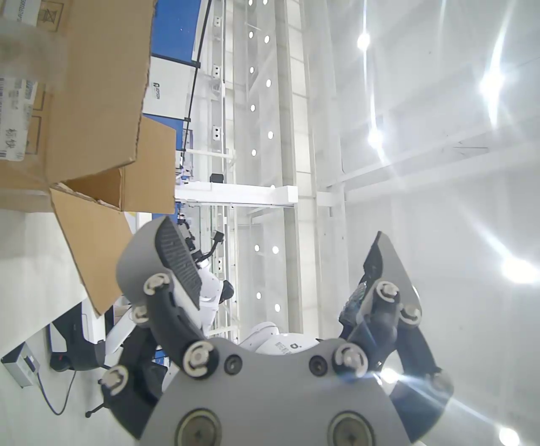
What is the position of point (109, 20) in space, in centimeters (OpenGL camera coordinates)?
(-11.9, 14.5, -12.6)

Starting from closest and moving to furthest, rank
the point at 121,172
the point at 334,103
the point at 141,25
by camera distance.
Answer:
the point at 141,25
the point at 121,172
the point at 334,103

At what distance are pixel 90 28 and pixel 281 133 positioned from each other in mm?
5468

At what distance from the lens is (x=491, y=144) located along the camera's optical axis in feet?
7.544

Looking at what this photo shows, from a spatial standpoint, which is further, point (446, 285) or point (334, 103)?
point (334, 103)

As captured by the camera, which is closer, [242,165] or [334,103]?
[334,103]

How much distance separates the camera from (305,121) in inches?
190.65

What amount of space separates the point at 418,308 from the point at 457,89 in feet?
12.703

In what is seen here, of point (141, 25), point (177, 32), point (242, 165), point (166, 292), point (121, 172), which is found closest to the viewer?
point (166, 292)

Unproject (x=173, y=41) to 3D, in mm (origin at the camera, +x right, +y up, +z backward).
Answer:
(-1200, 2118, -2208)

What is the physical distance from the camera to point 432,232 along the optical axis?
9.644 feet

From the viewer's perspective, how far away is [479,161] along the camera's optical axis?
243.2 cm

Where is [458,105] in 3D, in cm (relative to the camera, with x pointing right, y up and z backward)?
(247.1, 159.4, -251.2)

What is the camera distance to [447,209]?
9.079 ft

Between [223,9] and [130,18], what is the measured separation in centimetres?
795.9

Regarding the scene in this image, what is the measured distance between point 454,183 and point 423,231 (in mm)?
803

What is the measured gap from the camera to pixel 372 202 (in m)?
3.740

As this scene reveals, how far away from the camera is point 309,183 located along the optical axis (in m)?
4.897

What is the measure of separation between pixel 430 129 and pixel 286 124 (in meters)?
3.231

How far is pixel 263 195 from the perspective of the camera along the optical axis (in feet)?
17.589

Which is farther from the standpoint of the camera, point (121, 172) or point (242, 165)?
point (242, 165)

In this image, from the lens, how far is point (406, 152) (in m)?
3.125

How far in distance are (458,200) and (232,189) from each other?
4664mm
